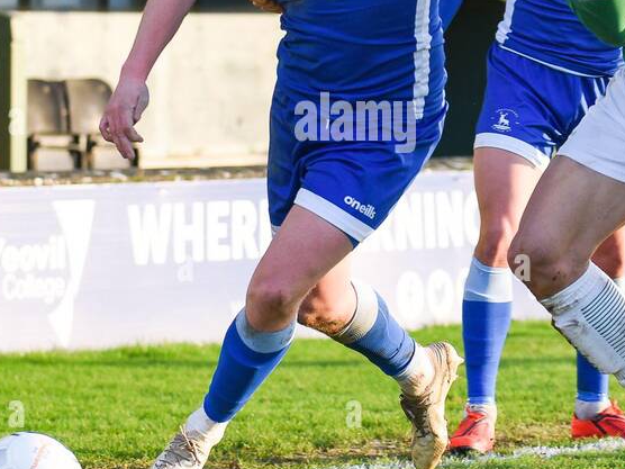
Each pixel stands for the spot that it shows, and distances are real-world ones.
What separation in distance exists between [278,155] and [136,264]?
163 inches

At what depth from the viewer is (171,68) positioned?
13.0 m

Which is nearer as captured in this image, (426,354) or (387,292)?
(426,354)

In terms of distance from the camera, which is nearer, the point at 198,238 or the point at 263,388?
the point at 263,388

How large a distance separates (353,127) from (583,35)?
5.23ft

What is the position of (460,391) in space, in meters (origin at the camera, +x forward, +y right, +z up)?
(8.98, 0.63, -0.67)

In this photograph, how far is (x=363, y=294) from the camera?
6.36 metres

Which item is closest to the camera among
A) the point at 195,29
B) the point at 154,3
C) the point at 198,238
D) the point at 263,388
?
the point at 154,3

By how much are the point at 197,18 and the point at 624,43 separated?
302 inches

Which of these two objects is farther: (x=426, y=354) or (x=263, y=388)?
(x=263, y=388)

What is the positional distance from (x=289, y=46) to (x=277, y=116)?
8.5 inches

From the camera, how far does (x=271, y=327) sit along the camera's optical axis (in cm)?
595

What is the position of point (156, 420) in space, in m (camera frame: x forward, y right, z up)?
(7.97, -0.59, -0.70)

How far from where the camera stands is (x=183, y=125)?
13083 millimetres

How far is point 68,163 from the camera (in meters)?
11.9

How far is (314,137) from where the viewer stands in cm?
604

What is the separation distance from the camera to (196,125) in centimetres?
1314

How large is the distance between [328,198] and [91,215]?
427 centimetres

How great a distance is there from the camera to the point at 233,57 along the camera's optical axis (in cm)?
1331

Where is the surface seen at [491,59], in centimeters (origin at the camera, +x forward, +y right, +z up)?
(754, 65, 63)

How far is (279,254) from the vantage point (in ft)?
19.3

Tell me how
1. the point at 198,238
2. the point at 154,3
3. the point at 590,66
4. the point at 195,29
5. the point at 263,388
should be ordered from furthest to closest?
the point at 195,29 > the point at 198,238 > the point at 263,388 > the point at 590,66 > the point at 154,3

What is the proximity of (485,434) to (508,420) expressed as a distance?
2.50 ft
